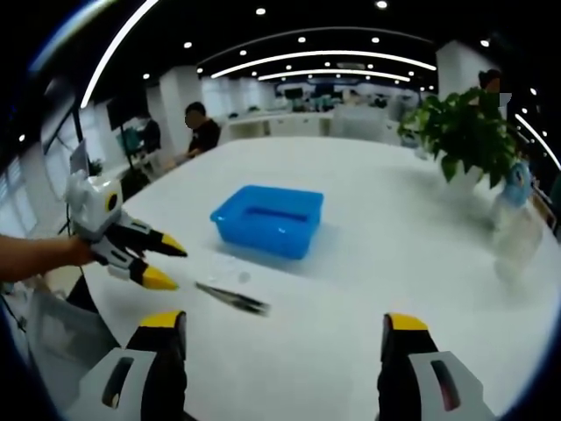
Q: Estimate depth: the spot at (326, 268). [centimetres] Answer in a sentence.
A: From where the picture was taken, the spot at (326, 268) is about 25.9 centimetres away.
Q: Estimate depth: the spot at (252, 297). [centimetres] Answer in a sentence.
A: From where the picture was taken, the spot at (252, 297) is about 23.2 centimetres away.
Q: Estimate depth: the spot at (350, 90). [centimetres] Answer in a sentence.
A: From where the picture was taken, the spot at (350, 90) is about 361.9 centimetres away.
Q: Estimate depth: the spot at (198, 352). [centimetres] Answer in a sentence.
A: From where the picture was taken, the spot at (198, 352) is about 16.7 centimetres away.
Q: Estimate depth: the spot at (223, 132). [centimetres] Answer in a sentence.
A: From where the picture was taken, the spot at (223, 132) is about 274.6 centimetres away.
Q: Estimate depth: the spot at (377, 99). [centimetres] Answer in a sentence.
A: From where the picture was taken, the spot at (377, 99) is about 351.3 centimetres away.
